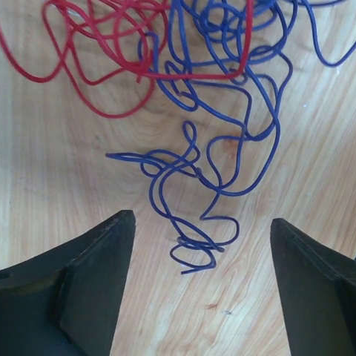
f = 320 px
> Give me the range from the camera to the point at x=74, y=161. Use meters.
0.189 meters, roughly.
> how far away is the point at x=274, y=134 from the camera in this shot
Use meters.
Somewhere near 0.181 meters.
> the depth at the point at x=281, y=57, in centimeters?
About 16.3 centimeters from the camera.
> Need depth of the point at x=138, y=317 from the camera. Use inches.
Somewhere near 9.7 inches.
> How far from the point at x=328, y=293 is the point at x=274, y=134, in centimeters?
Somewhere around 11.9 centimeters.
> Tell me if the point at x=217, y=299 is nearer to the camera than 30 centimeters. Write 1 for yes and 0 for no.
1
